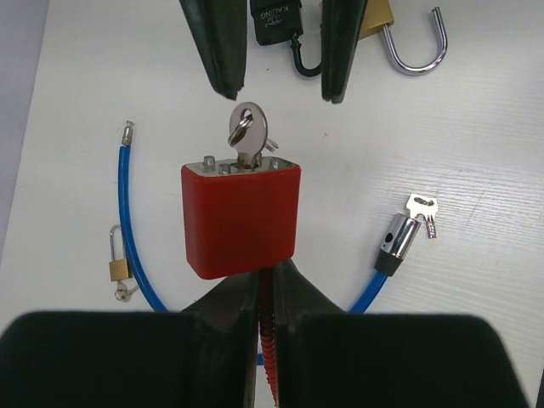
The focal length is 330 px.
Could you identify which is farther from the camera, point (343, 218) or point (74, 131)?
point (74, 131)

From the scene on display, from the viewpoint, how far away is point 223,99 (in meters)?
0.402

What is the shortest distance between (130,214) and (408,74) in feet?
1.228

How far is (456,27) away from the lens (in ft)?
1.074

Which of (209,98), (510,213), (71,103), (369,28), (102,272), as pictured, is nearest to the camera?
(510,213)

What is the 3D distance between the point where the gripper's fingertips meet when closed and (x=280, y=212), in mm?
55

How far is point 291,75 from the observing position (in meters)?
0.377

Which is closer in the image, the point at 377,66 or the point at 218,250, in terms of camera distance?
the point at 218,250

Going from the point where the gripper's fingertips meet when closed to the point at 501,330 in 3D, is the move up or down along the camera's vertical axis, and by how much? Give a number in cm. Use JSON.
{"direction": "down", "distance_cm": 9.5}

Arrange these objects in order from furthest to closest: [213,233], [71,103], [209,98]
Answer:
[71,103] > [209,98] > [213,233]

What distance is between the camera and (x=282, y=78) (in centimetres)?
38.0

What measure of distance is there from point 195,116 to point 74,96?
8.24 inches

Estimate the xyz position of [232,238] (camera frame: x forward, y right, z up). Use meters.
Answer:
(0.094, -0.012, -0.008)

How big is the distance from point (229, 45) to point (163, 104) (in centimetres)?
38.6

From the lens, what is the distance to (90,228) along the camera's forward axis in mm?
457

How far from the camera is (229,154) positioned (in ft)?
1.305

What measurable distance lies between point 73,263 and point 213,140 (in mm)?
271

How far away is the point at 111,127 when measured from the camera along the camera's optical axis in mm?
453

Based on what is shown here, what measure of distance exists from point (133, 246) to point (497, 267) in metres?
0.413

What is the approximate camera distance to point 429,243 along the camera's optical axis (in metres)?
0.327

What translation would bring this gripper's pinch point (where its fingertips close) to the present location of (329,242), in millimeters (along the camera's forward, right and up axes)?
(208, 64, -18)

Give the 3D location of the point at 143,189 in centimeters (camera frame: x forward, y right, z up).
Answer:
(43.2, -17.2, 2.5)

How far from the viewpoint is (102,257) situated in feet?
1.470

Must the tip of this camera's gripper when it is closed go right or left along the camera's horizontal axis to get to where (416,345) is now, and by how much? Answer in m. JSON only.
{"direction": "right", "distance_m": 0.018}

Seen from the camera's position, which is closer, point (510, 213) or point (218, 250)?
point (218, 250)

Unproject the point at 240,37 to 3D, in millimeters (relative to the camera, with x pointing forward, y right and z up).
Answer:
(85, -9, 44)

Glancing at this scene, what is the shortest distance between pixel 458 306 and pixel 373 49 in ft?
0.909
